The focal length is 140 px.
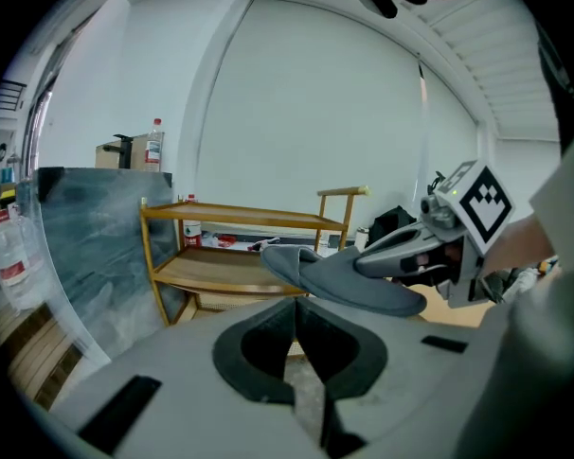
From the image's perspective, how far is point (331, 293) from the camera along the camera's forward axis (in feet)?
0.56

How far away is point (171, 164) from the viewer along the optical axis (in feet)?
1.70

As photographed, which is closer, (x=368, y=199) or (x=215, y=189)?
(x=215, y=189)

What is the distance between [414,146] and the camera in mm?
870

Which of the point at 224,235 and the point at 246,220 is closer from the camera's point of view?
the point at 246,220

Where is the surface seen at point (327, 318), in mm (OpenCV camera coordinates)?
(23, 51, 73)

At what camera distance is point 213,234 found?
0.88 m

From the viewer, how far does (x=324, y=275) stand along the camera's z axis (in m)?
0.18

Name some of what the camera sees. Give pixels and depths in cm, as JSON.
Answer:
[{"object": "wooden rack", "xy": [243, 256], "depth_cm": 66.9}]

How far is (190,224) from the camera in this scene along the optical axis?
0.65 metres

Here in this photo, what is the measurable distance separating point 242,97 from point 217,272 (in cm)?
92.6

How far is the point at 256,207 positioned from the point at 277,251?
0.60 metres

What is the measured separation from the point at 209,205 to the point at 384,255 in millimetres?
686

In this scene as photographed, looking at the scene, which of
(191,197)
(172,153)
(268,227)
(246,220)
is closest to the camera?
(246,220)

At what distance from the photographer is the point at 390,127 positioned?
2.603 feet

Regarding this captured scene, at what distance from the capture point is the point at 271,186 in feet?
2.58

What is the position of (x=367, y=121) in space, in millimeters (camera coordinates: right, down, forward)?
(565, -760, 762)

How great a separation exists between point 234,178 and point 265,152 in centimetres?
22.4
